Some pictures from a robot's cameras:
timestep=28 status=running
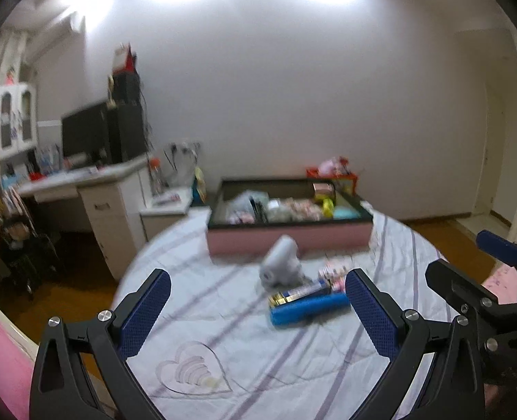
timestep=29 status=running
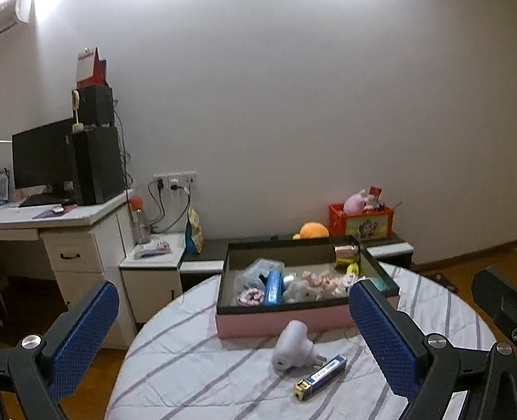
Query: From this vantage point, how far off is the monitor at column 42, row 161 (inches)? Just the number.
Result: 48.4
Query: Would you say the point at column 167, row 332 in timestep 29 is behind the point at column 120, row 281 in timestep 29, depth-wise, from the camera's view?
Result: No.
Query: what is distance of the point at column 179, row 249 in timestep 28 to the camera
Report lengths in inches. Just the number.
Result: 13.2
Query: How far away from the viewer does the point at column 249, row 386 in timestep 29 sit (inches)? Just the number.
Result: 11.3
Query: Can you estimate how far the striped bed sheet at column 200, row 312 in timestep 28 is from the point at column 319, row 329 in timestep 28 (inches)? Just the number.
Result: 5.4
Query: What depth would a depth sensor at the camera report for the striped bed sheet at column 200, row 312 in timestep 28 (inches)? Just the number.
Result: 8.6
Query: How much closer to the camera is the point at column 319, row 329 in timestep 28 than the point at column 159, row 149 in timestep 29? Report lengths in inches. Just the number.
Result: 48.7
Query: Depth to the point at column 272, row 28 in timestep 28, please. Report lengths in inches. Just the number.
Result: 41.5
